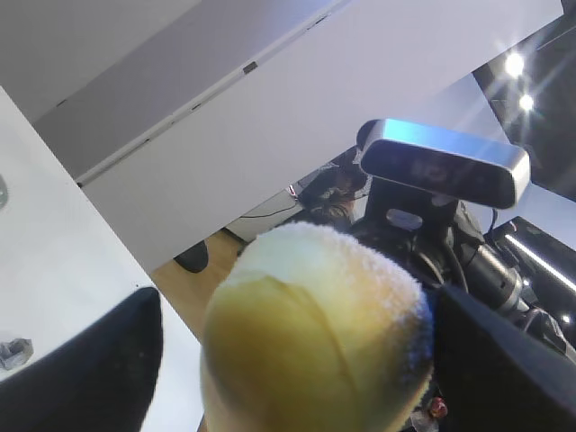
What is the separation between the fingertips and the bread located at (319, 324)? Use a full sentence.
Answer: The bread located at (319, 324) is located 0.026 m from the end effector's fingertips.
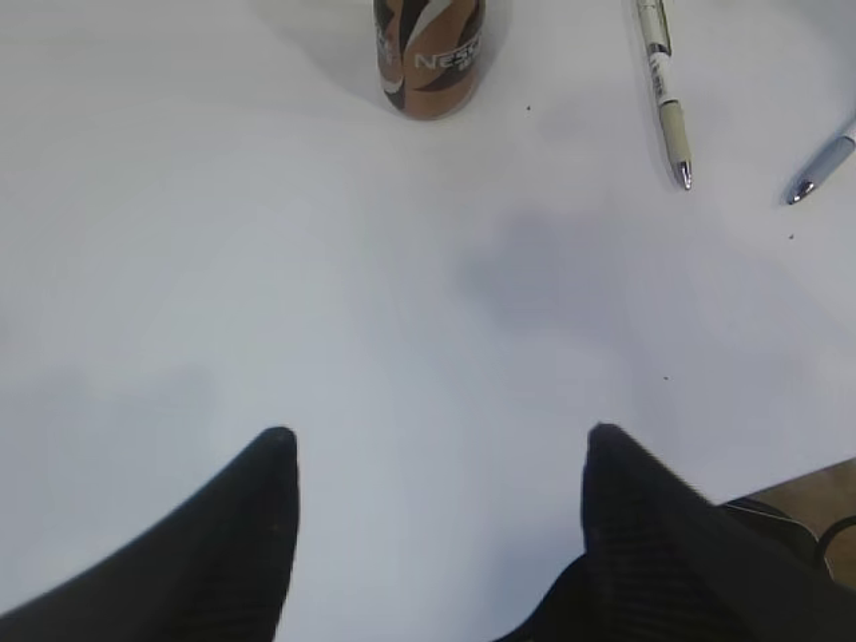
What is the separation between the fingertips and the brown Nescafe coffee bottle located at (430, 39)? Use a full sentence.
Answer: The brown Nescafe coffee bottle located at (430, 39) is located 0.248 m from the end effector's fingertips.
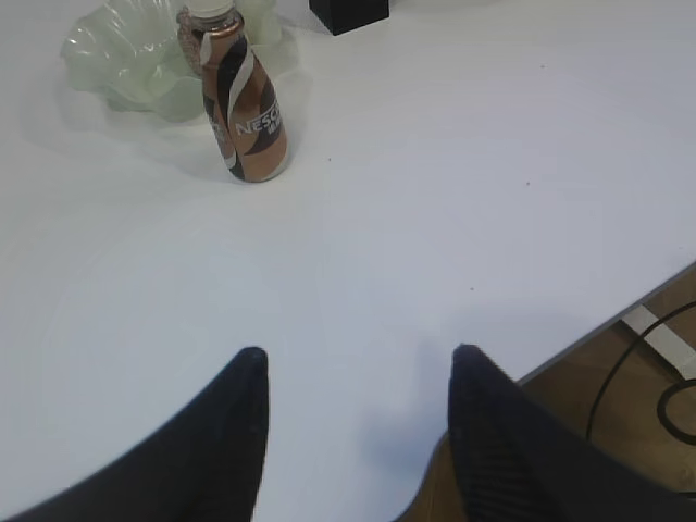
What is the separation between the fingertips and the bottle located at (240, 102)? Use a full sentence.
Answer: The bottle located at (240, 102) is located 0.330 m from the end effector's fingertips.
